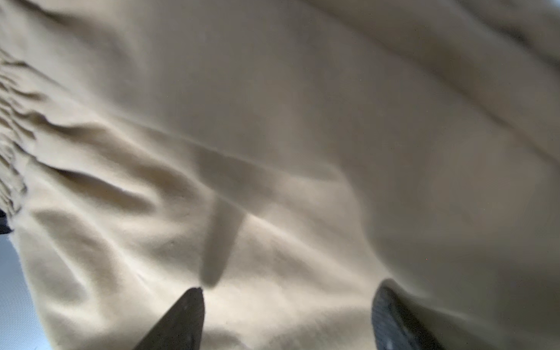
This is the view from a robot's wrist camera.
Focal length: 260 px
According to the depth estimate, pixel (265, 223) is 11 centimeters from the camera.
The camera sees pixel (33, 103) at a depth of 10 centimeters.
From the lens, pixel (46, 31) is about 9 centimeters away.
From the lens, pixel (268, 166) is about 10 centimeters away.
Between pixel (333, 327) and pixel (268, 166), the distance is 7 centimeters.
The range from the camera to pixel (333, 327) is 11 centimeters.
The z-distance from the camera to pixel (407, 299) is 10 centimeters.
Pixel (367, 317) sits 11 centimeters from the camera.
